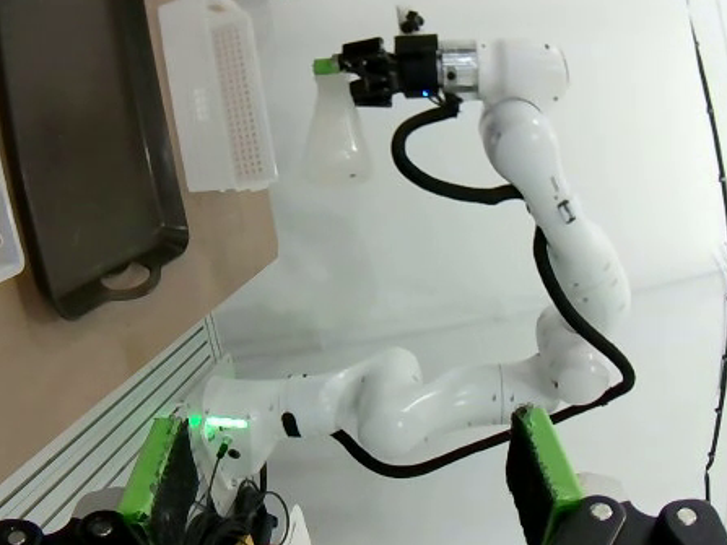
the surface at (31,114) → the surface at (698,464) length: 214.5 centimeters.
more distant: the surface at (491,272) or the surface at (31,114): The surface at (491,272).
nearest to cam (the surface at (140,384)|the surface at (698,464)): The surface at (140,384).
spatial distance the surface at (491,272) to the surface at (38,350): 146.2 centimeters.
the surface at (147,384) distance from lens: 85.6 centimeters.
the surface at (38,350) distance to camera: 44.4 centimeters.
direct distance the surface at (87,399)–the surface at (147,384): 36.8 centimeters.
